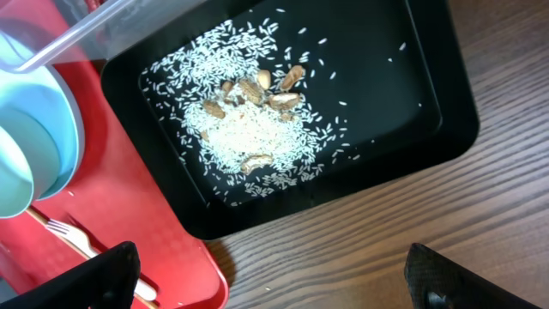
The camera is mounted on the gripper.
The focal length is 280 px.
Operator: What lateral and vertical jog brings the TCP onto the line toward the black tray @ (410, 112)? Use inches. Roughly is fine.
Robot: 5 to the right / 0 up
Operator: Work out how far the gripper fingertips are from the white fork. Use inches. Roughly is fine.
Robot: 14
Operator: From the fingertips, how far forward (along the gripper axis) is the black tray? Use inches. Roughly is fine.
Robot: 7
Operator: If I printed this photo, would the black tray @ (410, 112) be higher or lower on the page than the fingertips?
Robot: higher
